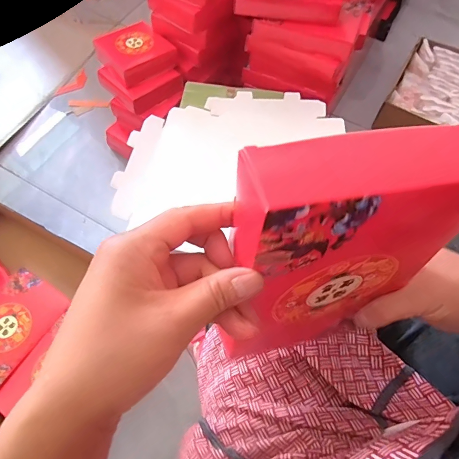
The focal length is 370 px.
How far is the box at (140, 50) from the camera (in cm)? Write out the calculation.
Edges: (101, 63), (160, 35)
Physical size ≈ 14.0 cm
Size in the image = sqrt((160 - 101)^2 + (63 - 35)^2) = 65 px
Depth = focal length * physical size / size in the image = 370 * 14.0 / 65 = 79.7 cm
